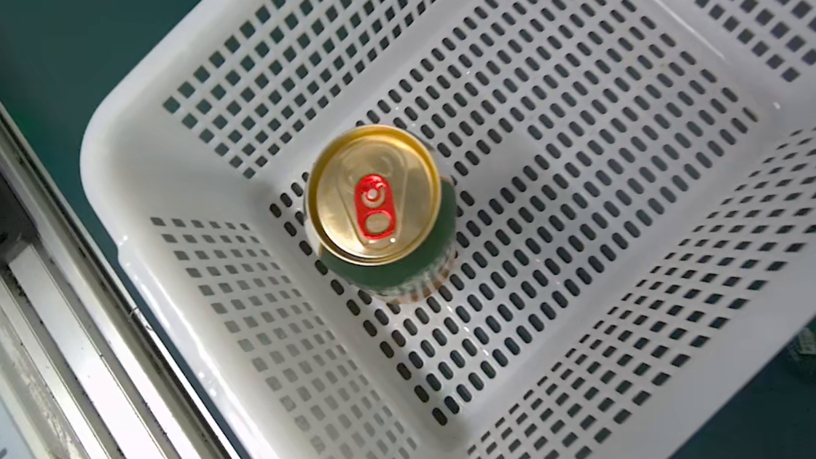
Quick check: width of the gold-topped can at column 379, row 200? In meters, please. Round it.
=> 0.06 metres
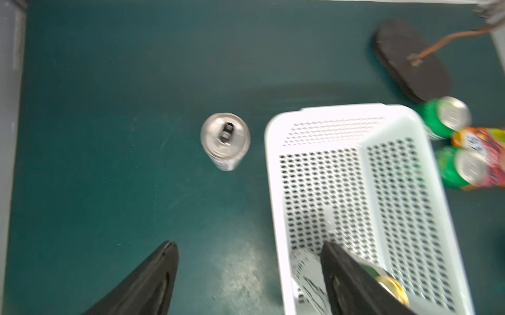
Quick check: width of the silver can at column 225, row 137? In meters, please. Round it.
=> 0.06 metres
